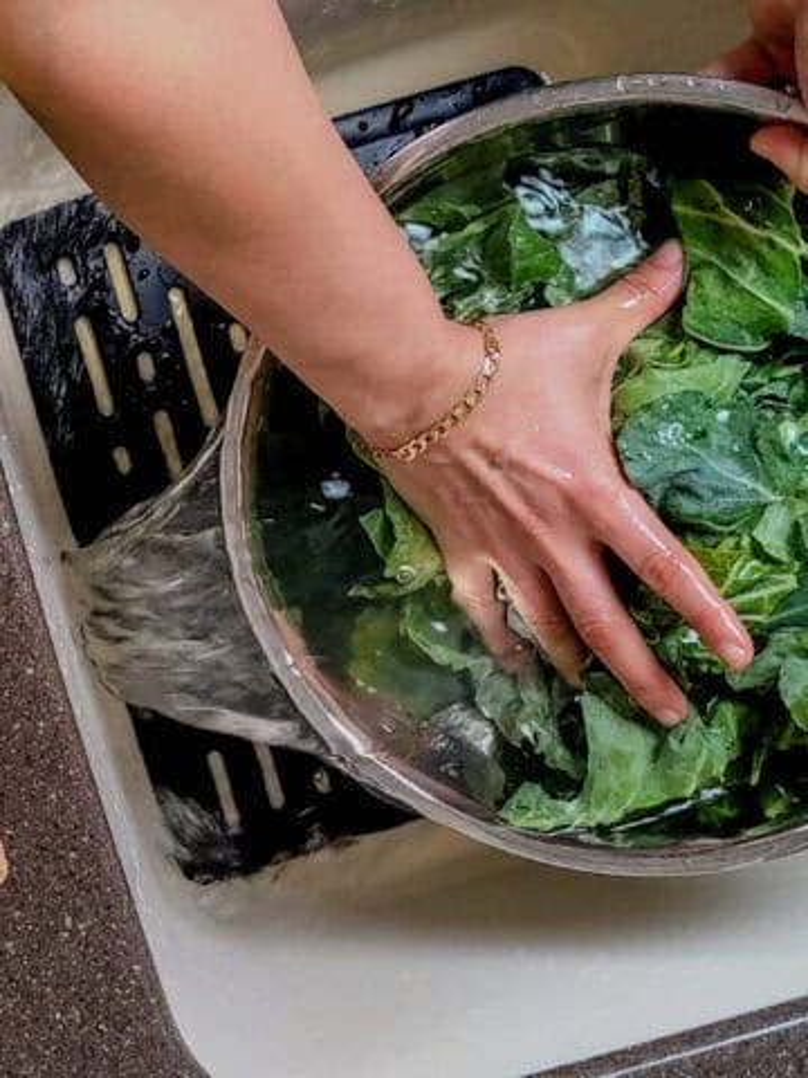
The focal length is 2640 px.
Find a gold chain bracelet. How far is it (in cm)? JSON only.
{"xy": [458, 407], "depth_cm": 103.6}
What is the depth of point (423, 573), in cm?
112.7
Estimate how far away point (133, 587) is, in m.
1.202
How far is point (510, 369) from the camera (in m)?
1.051
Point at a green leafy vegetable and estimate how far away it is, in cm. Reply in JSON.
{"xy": [634, 769], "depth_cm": 111.7}
